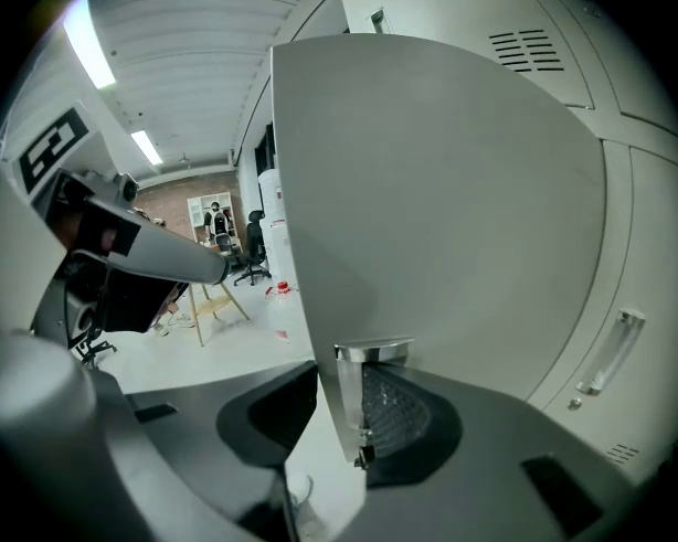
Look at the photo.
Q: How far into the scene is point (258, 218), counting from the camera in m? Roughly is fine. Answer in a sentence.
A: Point (258, 218) appears at a camera distance of 2.4 meters.
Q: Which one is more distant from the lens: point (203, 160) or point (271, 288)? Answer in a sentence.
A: Given point (203, 160) and point (271, 288), the farther one from the lens is point (203, 160).
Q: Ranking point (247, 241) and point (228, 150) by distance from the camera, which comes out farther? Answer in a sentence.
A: Looking at point (247, 241) and point (228, 150), the one further back is point (228, 150).
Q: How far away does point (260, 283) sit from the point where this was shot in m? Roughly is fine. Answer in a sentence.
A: Judging by eye, point (260, 283) is 2.7 meters from the camera.
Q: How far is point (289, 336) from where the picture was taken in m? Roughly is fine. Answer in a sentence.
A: Looking through the camera, point (289, 336) is about 1.0 meters away.
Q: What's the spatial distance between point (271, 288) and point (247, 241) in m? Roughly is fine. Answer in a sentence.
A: Point (271, 288) and point (247, 241) are 1.8 meters apart.
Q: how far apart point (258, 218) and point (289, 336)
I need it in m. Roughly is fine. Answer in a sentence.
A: The segment joining point (258, 218) and point (289, 336) has a length of 2.1 meters.
